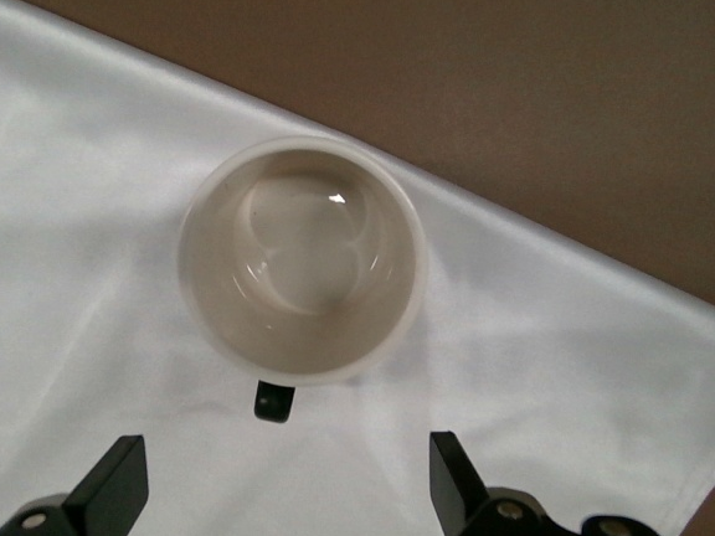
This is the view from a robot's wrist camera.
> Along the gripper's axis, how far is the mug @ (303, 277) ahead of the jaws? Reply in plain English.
Measured along the approach axis, the fingertips are short of the mug @ (303, 277) by 0.104 m.
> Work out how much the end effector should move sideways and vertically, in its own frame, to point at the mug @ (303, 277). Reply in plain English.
The alignment correction needed for the mug @ (303, 277) in the tool frame is 0.002 m right and 0.041 m up.
